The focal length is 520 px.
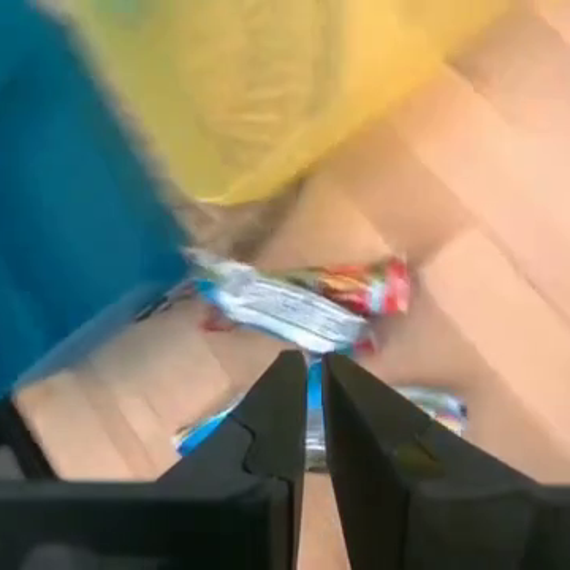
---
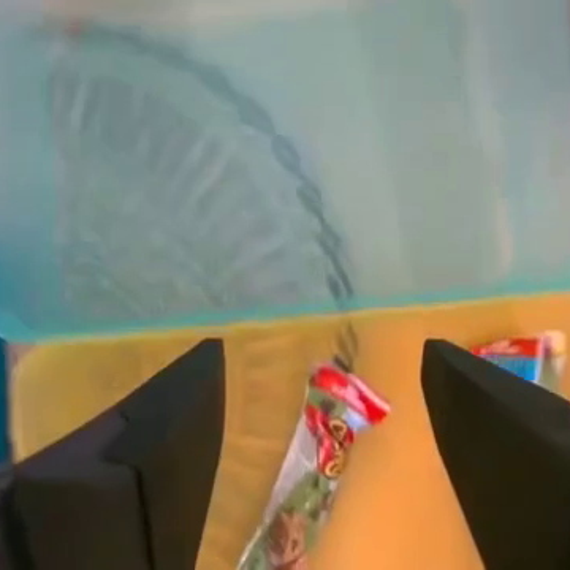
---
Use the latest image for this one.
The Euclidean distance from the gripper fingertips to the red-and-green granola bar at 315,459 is 14.5 centimeters.
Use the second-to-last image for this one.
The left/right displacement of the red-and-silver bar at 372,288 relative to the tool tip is 4.5 centimeters right.
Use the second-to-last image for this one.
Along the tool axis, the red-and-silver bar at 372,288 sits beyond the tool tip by 16.8 centimeters.
